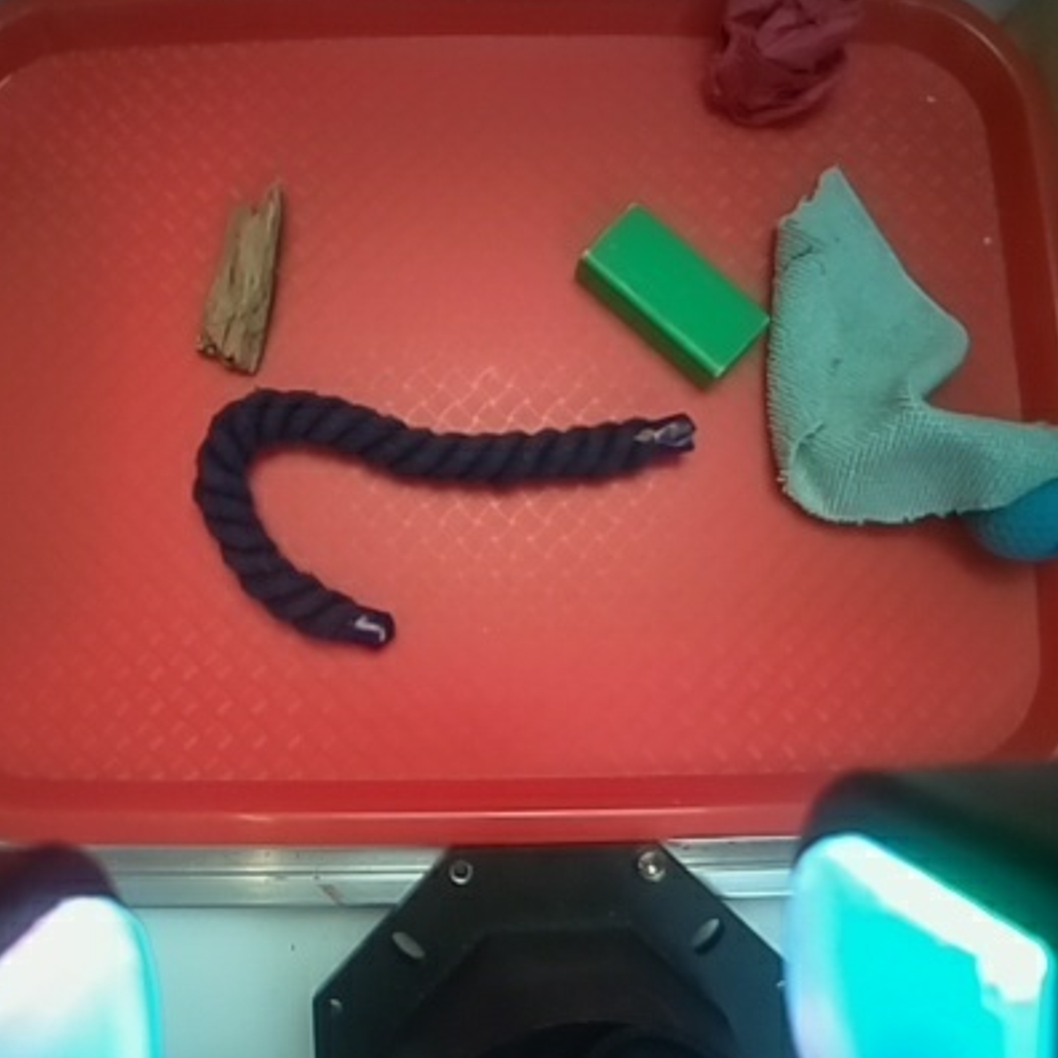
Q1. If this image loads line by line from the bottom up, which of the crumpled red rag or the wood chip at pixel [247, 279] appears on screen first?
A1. The wood chip.

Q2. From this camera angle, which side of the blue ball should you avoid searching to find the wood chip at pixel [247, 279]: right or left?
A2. Right.

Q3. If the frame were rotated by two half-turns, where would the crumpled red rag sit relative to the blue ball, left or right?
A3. Left.

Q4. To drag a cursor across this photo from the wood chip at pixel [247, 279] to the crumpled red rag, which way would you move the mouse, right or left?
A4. Right.

